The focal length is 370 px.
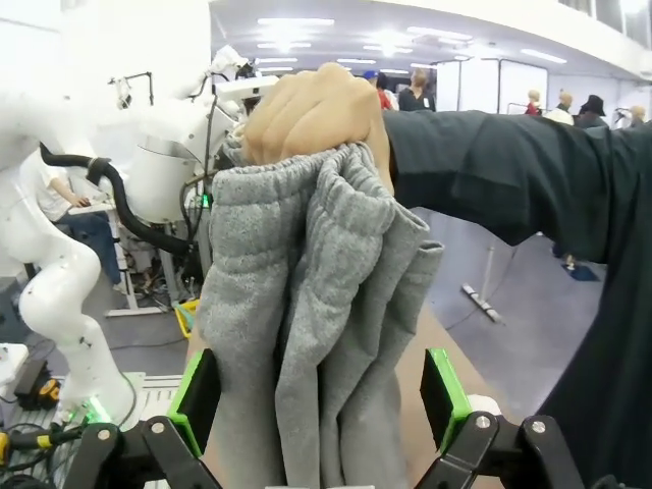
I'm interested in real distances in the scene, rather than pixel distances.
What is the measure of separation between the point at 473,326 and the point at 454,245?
1.354 metres

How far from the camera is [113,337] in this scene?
89.82 inches

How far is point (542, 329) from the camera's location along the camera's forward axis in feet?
7.010

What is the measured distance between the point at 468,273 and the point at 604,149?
275.5cm

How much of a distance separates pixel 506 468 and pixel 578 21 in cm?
561.9

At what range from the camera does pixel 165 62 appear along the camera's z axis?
10.880 feet

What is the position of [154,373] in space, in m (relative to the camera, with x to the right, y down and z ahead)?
(-1.037, 0.716, 1.988)

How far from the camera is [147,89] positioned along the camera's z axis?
2.127m

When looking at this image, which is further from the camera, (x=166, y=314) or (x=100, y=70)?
(x=100, y=70)

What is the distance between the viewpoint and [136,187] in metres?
0.466

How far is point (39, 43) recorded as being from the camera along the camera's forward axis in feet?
8.038

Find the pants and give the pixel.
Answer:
[305, 306]

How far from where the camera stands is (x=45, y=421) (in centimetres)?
65.3

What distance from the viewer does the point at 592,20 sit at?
10.951 feet

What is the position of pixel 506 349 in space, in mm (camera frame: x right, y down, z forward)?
(1085, 573, 1994)

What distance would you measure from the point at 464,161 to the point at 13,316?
292.3 centimetres

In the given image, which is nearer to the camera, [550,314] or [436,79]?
[550,314]

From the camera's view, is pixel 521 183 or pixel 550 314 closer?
pixel 521 183
